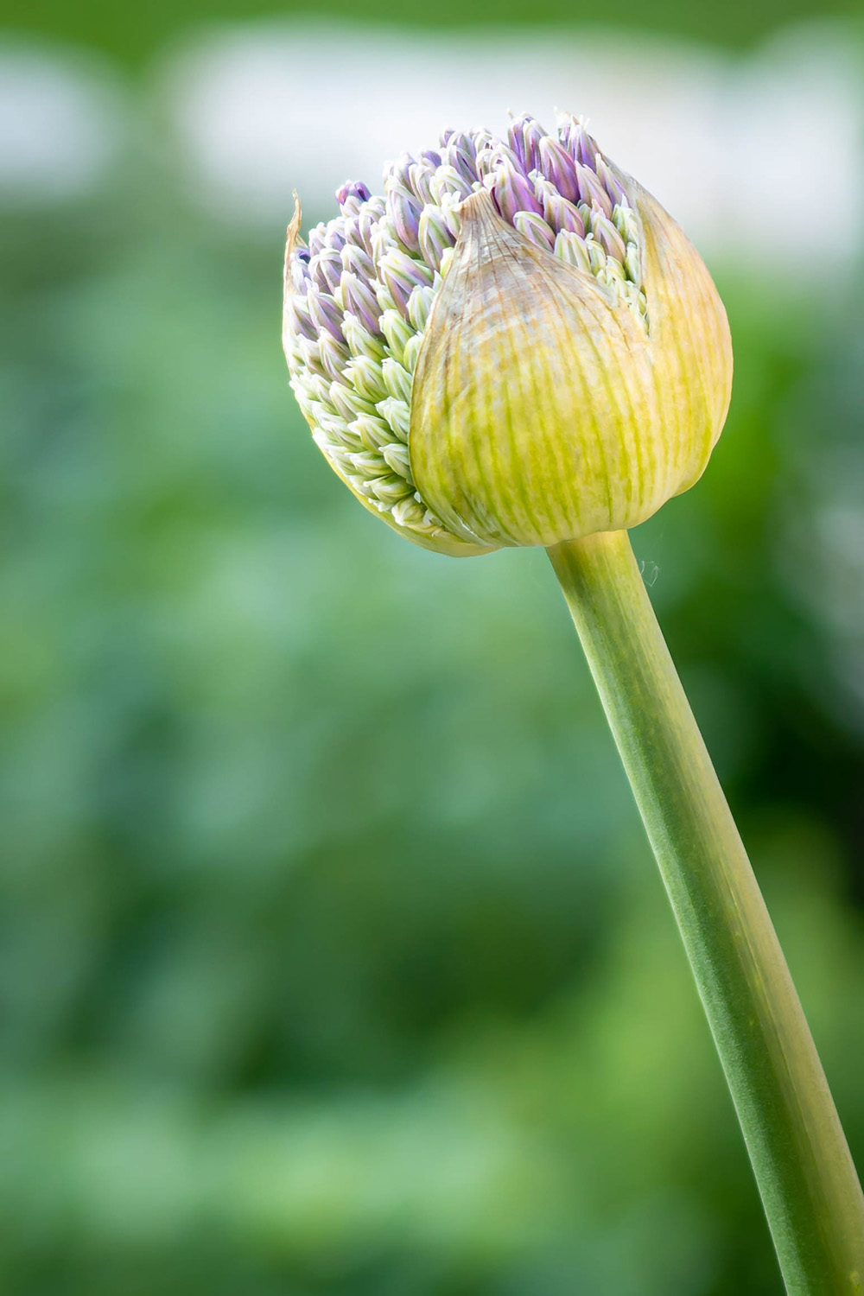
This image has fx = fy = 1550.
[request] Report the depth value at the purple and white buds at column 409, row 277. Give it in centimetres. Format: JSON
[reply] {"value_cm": 15.9}
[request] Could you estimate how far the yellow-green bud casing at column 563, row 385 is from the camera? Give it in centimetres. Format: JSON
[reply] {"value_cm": 15.1}
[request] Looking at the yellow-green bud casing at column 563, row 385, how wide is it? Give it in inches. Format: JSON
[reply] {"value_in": 1.4}
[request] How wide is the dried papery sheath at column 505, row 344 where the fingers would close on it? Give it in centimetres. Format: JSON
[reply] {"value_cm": 4.7}
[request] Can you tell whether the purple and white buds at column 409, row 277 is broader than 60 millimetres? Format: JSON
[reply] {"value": false}
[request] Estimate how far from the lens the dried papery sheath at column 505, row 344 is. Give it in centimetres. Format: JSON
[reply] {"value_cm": 15.2}
